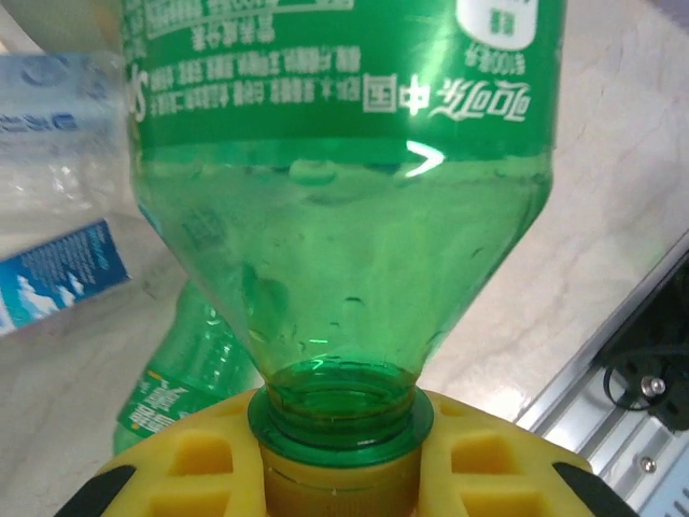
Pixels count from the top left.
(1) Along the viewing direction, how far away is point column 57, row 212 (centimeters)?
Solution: 25.3 centimetres.
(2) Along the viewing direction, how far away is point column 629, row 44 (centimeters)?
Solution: 40.9 centimetres.
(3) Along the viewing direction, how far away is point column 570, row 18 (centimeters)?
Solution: 41.2 centimetres.
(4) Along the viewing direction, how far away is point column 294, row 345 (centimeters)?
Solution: 6.2 centimetres.
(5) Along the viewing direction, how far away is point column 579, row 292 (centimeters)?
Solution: 31.5 centimetres.
